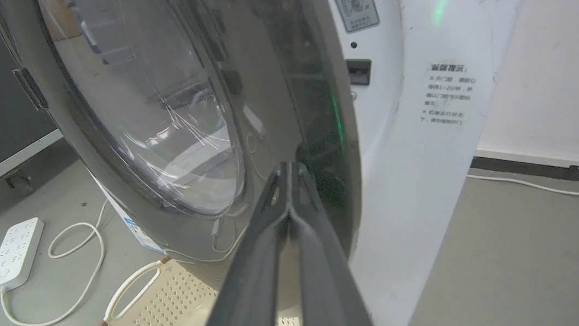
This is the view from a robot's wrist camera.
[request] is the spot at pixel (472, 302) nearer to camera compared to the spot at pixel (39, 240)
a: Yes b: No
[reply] a
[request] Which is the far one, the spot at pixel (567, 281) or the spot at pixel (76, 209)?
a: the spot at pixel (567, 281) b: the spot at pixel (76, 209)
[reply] b
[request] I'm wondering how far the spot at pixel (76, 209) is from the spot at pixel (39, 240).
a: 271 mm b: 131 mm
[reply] b
